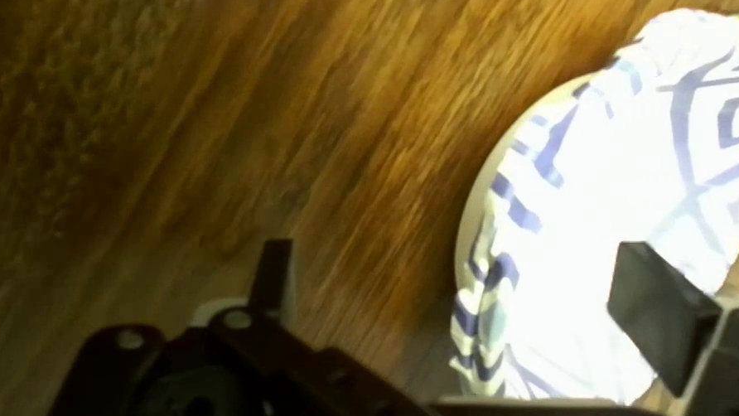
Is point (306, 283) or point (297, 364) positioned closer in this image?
point (297, 364)

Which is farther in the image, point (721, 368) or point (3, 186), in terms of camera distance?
point (3, 186)

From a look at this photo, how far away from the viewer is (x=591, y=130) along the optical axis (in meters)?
0.154

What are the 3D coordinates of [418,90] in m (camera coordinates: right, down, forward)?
(0.014, -0.033, 0.172)

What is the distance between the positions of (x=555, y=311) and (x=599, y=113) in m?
0.092

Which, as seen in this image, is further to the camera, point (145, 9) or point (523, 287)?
point (523, 287)

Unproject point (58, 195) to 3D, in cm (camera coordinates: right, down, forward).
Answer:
(-6.7, -0.3, 12.7)

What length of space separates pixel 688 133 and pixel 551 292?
0.078 metres

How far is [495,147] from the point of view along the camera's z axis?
18.5 centimetres

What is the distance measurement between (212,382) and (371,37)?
9.3 cm

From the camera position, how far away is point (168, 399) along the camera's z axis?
0.110m

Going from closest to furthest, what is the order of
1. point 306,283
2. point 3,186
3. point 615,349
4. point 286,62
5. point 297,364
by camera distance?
1. point 297,364
2. point 3,186
3. point 286,62
4. point 306,283
5. point 615,349

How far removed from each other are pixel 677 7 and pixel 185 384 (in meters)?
0.211

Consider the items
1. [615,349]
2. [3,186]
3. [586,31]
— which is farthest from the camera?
[615,349]

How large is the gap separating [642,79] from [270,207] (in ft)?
0.329

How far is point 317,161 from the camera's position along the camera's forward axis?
16.2 centimetres

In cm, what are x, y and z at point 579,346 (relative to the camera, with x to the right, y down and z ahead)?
(7.8, 5.2, 23.3)

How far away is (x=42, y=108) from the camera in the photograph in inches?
4.64

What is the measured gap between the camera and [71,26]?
11.5 centimetres

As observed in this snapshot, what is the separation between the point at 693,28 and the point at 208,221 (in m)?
0.137

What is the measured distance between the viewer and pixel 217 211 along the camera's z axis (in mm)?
151

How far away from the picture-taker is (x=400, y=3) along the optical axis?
15.6cm

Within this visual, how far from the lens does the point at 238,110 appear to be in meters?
0.143
